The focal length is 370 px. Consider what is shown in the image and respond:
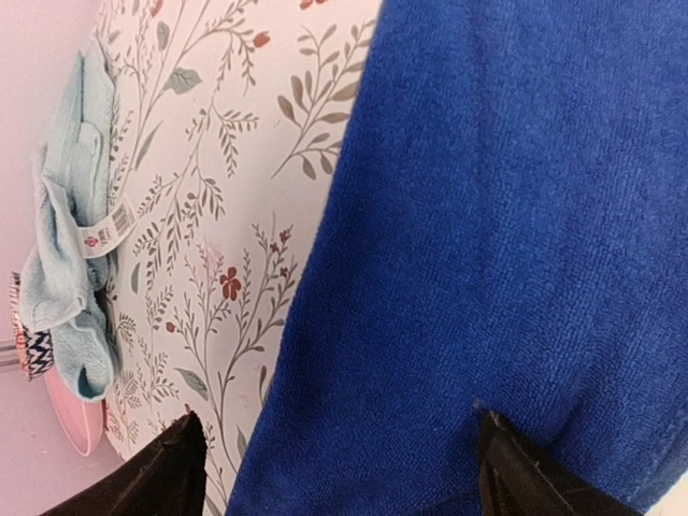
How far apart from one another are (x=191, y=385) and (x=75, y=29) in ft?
1.27

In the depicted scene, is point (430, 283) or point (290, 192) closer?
point (430, 283)

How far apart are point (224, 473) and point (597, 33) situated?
0.25 meters

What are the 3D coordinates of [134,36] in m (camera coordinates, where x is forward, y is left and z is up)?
(0.209, 0.152, 0.160)

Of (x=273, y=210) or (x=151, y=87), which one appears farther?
(x=151, y=87)

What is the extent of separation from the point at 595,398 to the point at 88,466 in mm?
471

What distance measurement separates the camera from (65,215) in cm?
19.4

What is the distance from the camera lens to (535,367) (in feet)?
0.26

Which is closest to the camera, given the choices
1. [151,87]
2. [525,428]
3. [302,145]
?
[525,428]

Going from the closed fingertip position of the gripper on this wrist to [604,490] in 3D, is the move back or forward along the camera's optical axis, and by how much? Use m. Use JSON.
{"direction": "back", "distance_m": 0.027}

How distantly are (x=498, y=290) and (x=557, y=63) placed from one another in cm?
6.3

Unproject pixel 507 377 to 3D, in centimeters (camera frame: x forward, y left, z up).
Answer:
(8.4, -4.3, -3.2)

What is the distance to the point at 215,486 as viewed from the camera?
18.2 centimetres

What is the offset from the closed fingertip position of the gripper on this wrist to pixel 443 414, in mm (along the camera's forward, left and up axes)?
(0, -28, 6)

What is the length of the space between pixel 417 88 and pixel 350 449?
0.386ft

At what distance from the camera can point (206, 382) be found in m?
0.17

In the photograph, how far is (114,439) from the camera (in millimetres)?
278

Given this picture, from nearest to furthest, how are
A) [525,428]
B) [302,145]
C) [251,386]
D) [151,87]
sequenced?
1. [525,428]
2. [302,145]
3. [251,386]
4. [151,87]

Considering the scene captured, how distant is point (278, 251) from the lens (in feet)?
0.45

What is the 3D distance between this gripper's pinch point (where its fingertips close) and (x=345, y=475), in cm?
3.4

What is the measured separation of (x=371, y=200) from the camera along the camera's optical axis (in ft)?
0.36

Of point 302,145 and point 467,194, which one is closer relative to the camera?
point 467,194

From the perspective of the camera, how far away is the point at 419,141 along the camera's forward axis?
0.10 metres

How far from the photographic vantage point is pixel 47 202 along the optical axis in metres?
0.22

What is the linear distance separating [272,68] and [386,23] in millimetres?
52

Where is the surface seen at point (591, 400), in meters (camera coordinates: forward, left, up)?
(0.072, -0.063, -0.037)

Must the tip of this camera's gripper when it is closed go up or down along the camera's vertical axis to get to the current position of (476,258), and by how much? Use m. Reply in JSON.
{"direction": "up", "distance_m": 0.050}
